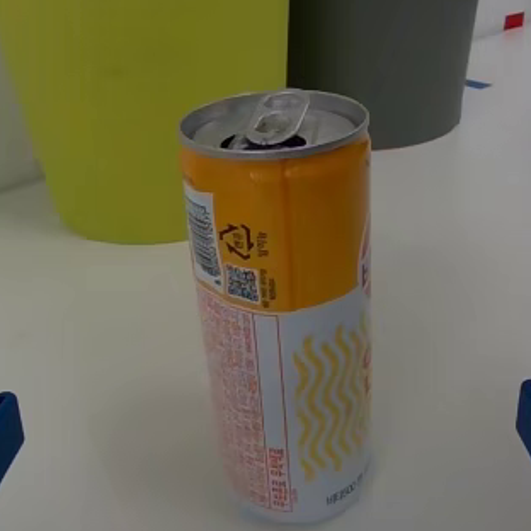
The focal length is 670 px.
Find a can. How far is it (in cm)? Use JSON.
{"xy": [278, 222], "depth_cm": 16.7}
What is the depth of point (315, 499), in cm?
21.2
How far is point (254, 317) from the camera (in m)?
0.182
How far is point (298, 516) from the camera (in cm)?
21.5
